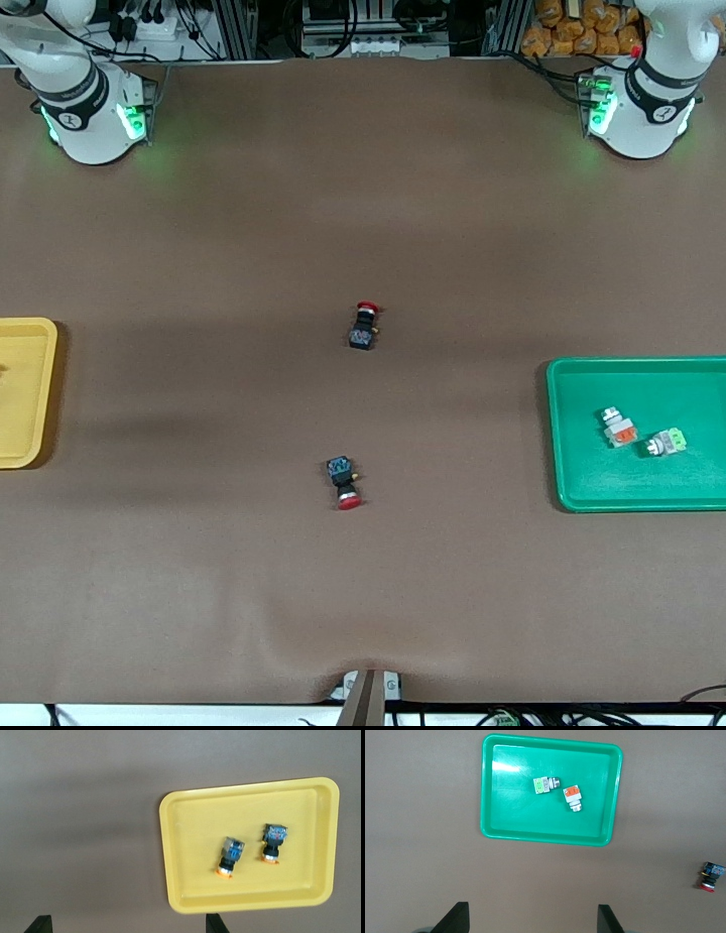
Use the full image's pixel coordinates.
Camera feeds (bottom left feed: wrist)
The width of the yellow tray located at (199, 836) is 13 inches.
Relative to the camera, the yellow tray located at (199, 836) sits at a depth of 21 inches.
